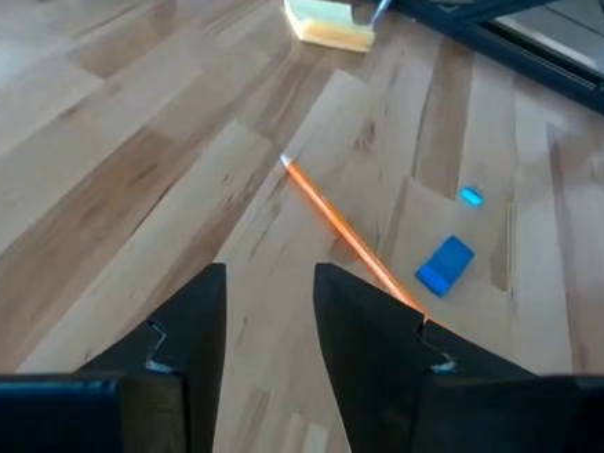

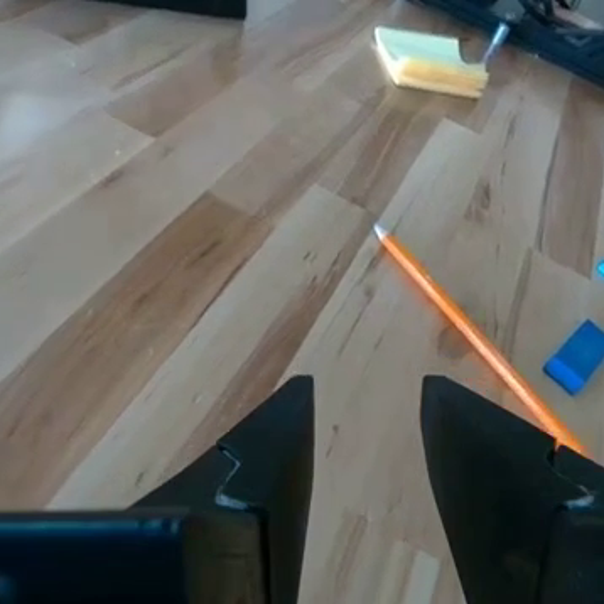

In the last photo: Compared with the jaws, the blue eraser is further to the right in the image.
